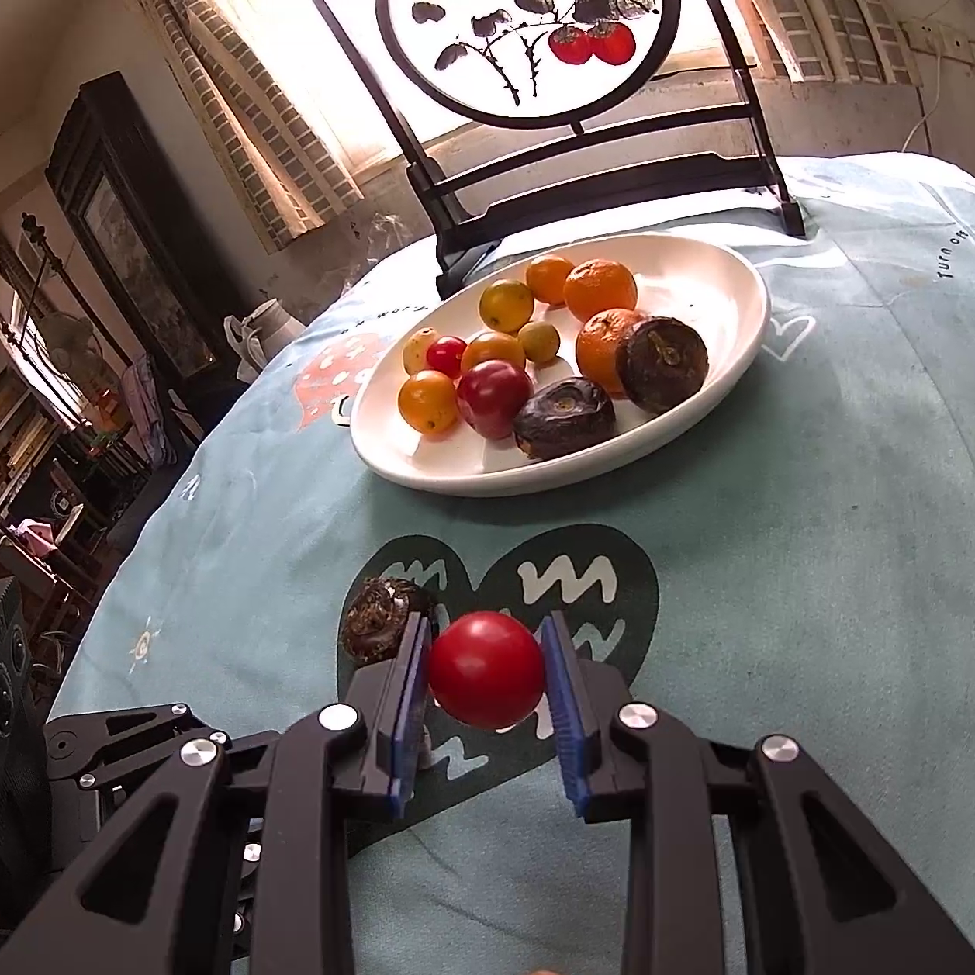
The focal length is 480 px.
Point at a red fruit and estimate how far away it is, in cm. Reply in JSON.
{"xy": [493, 390], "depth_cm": 22.3}
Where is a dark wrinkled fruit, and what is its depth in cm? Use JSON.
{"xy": [571, 414], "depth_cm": 19.7}
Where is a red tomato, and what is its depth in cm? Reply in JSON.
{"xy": [485, 666], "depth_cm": 11.1}
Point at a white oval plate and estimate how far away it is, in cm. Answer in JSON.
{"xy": [704, 285], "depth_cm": 25.2}
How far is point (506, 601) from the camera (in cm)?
18.6
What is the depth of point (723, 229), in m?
0.318
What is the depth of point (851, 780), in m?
0.087
